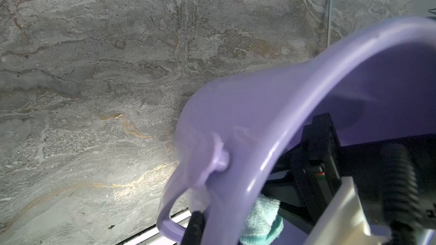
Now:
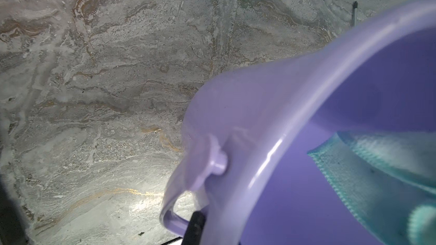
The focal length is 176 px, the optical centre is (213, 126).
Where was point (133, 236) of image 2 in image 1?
[103, 230]
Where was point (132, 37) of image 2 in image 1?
[75, 6]
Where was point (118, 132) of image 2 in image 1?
[71, 121]
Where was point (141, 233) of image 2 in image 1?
[112, 226]
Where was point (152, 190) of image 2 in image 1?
[119, 181]
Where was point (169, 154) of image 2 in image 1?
[135, 142]
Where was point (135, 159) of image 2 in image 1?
[96, 150]
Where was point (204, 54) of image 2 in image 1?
[167, 25]
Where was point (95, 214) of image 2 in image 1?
[55, 213]
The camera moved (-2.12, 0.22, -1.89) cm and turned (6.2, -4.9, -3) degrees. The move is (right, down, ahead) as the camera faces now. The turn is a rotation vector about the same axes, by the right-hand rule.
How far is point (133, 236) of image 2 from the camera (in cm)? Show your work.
Same point in image 1: (103, 230)
Lens distortion: small, but non-square pixels can throw off triangulation
Depth by eye ≈ 25.1 cm
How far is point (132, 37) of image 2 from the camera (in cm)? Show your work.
Same point in image 1: (75, 6)
Lens distortion: small, but non-square pixels can throw off triangulation
Depth by eye ≈ 24.7 cm
